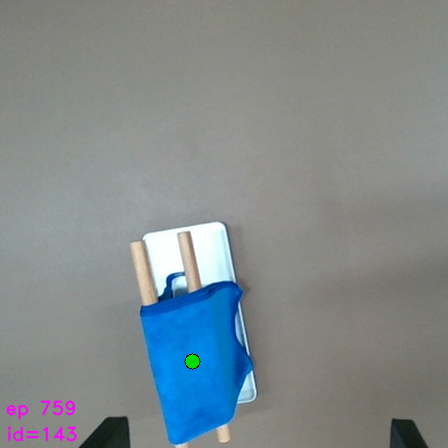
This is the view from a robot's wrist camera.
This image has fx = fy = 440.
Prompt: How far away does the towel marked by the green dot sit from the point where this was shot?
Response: 46.5 cm

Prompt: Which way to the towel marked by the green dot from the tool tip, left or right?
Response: left

